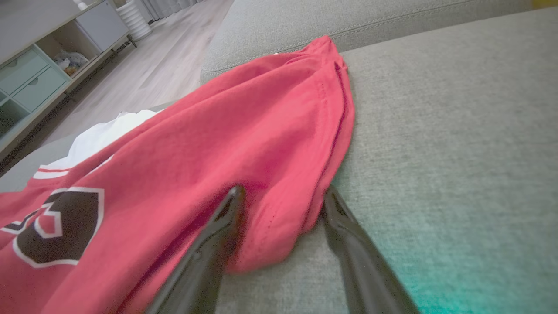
depth reading for the point at x=475, y=162:
90 millimetres
distant one of the point at x=167, y=66, the point at x=136, y=242:
the point at x=167, y=66
the point at x=136, y=242 ↔ the point at x=487, y=119 distance:
181 millimetres
distant one of the point at x=55, y=271, the point at x=194, y=65:
the point at x=194, y=65
camera range to the point at x=468, y=149:
94 millimetres
